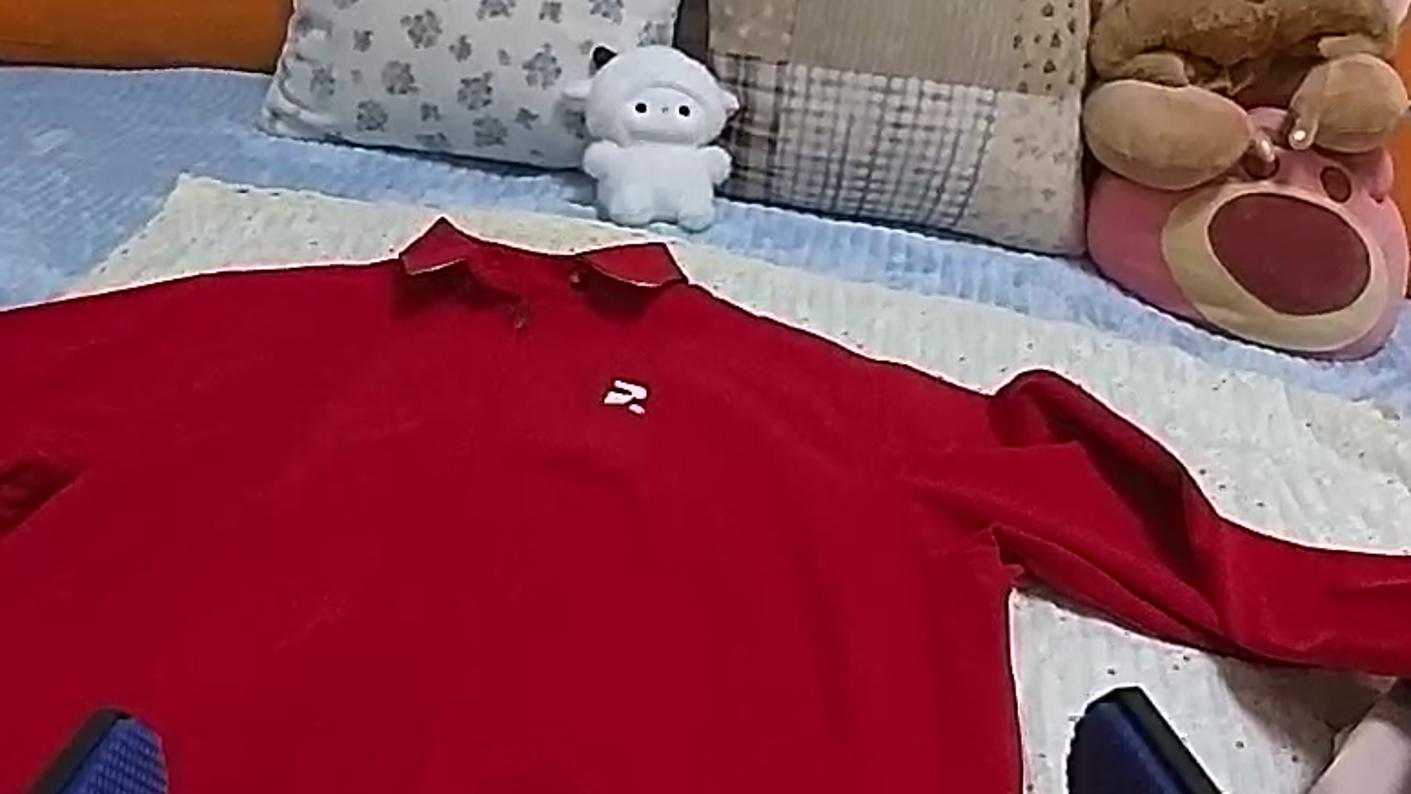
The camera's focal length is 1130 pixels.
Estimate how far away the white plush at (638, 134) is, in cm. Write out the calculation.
Actual size ≈ 11.8 cm
Edge pixels: (587, 131), (718, 141)
Size in the image = sqrt((718 - 587)^2 + (141 - 131)^2) = 131 px
Distance = focal length * actual size / size in the image = 1130 * 11.8 / 131 = 101.8 cm
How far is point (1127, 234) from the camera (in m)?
0.983
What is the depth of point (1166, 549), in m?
0.581
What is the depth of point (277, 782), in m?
0.415
